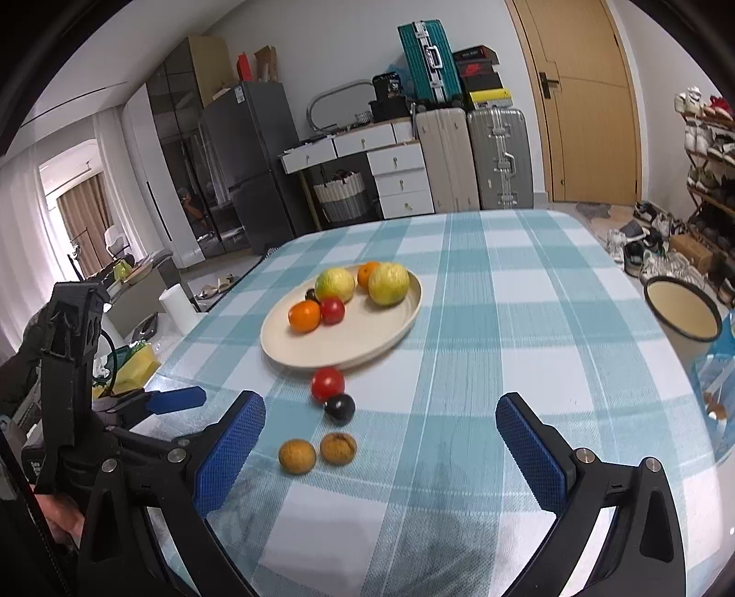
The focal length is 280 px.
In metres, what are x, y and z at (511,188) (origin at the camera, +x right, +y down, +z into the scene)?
(0.769, -0.765, 1.411)

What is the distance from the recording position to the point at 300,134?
1947 mm

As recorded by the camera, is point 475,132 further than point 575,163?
No

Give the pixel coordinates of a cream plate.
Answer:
(367, 340)

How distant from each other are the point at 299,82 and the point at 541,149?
197.5 cm

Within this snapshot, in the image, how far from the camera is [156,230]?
97.73 inches

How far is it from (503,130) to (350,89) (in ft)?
3.888

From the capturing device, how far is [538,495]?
66 millimetres

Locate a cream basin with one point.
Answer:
(682,317)

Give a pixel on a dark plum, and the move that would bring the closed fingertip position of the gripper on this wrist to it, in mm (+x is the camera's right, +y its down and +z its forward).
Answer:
(339, 408), offset (-33, 33, 78)

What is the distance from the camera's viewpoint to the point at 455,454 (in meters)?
0.175

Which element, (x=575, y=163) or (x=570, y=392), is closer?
(x=570, y=392)

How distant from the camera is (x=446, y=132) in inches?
52.46

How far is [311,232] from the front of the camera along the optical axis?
2.172 metres

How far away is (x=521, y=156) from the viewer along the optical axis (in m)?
1.273

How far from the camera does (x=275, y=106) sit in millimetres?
1641

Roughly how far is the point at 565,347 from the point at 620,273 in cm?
18.7

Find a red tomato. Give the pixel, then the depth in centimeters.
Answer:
[328,384], 22.6 centimeters

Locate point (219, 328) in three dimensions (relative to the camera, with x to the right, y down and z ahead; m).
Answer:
(-0.266, 0.016, 0.411)

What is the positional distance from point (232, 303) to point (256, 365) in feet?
0.744

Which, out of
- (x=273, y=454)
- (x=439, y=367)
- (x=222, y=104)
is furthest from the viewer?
(x=222, y=104)
